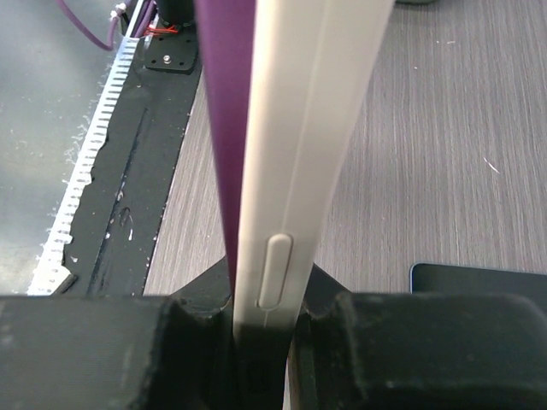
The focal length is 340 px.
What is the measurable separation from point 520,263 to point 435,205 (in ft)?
0.34

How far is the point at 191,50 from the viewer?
459 mm

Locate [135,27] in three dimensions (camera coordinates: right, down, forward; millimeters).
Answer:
(-206, -262, 490)

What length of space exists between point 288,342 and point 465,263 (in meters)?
0.34

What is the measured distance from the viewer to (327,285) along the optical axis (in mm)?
88

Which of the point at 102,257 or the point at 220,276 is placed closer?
the point at 220,276

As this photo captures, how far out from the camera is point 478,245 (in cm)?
36.0

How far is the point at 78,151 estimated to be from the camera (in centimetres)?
42.1

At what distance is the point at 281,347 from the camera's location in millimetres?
80

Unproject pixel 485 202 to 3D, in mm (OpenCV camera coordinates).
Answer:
(238, -2, 375)

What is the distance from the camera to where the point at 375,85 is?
43.4 centimetres

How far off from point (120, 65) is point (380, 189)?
1.280 feet

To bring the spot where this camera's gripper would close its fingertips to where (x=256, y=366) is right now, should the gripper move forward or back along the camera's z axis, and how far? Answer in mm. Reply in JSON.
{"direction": "back", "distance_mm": 64}

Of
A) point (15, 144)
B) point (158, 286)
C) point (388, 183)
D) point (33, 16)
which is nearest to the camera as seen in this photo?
point (158, 286)

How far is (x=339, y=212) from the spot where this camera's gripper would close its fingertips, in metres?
0.24

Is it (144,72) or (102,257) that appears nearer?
(102,257)

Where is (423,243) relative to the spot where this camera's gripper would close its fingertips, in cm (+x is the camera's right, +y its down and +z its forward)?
(16.5, 2.4, 21.4)

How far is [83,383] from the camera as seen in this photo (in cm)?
2.9

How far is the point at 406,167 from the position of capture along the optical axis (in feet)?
1.29

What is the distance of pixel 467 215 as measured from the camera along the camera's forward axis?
1.217ft

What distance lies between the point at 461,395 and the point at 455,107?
465mm

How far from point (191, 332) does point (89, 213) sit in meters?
0.40

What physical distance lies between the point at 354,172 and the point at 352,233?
7.5 cm

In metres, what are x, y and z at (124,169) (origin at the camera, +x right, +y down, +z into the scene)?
(-0.184, -0.043, 0.407)

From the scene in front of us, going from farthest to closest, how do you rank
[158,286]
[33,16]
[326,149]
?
[33,16], [158,286], [326,149]

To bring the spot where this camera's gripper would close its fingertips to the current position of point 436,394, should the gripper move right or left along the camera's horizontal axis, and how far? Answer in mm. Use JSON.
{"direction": "right", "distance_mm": 17}
